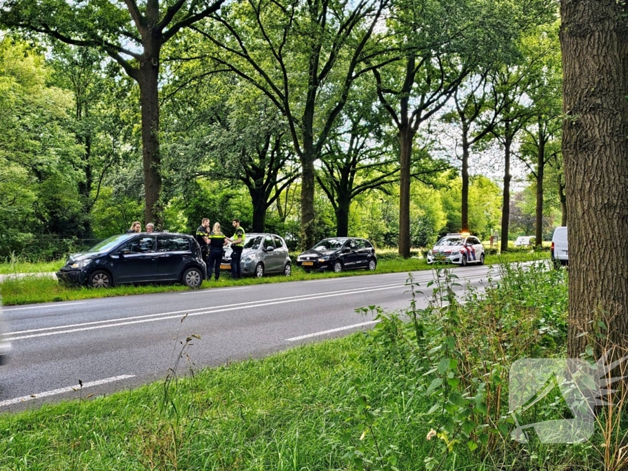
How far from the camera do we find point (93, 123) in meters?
37.1

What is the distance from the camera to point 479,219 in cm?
7402

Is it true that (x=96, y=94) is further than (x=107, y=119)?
No

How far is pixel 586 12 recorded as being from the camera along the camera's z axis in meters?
3.86

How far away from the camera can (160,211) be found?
17106mm

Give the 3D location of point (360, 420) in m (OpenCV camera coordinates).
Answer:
(0.27, 1.08, 2.96)

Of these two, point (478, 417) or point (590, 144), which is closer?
point (478, 417)

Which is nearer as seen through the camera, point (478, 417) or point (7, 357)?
point (478, 417)

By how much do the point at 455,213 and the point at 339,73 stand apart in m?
54.2

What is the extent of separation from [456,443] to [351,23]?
2160cm

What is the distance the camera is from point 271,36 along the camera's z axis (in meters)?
20.1

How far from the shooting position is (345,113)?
1270 inches

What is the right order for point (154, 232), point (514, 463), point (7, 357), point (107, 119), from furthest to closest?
1. point (107, 119)
2. point (154, 232)
3. point (7, 357)
4. point (514, 463)

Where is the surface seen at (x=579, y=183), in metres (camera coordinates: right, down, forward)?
(2.03, -0.40, 3.87)

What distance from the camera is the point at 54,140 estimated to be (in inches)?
1245

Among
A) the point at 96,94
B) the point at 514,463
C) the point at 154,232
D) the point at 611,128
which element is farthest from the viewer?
the point at 96,94

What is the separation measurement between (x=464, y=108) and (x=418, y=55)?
40.6ft

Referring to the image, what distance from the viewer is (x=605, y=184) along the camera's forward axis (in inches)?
148

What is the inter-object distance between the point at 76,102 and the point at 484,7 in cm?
3091

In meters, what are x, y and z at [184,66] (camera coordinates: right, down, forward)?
(-5.72, -7.45, 22.32)

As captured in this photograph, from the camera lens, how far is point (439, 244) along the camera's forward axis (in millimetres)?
30365

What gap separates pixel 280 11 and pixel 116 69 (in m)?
6.72

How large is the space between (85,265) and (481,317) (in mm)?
11407
